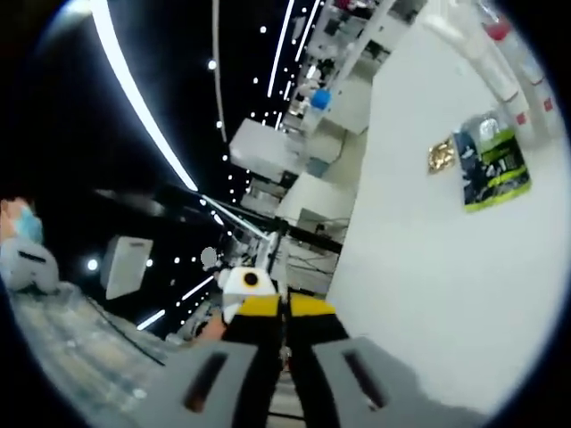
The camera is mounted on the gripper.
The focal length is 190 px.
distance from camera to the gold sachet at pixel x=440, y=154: 229 mm
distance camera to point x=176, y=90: 1970 mm
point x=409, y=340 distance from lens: 161 mm
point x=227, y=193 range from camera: 5593 mm
